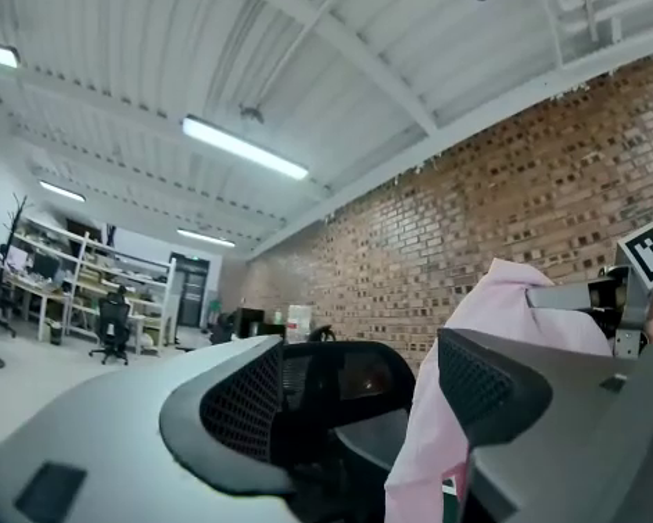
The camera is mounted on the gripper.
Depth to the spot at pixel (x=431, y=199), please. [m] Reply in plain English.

In this image, the depth of the spot at pixel (x=431, y=199) is roughly 1.440 m.

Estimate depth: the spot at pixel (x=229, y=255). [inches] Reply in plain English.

From the lens, the spot at pixel (x=229, y=255) is about 201.4 in away.

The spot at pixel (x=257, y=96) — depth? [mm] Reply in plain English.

The range from the camera to the spot at pixel (x=257, y=96) is 1529 mm.

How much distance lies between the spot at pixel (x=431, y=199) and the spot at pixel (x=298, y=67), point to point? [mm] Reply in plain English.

The segment joining the spot at pixel (x=431, y=199) and the spot at pixel (x=298, y=67) has a length of 1508 mm.

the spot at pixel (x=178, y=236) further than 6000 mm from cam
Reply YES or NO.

NO

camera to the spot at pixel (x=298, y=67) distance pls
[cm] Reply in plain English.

The spot at pixel (x=298, y=67) appears at a camera distance of 123.3 cm.

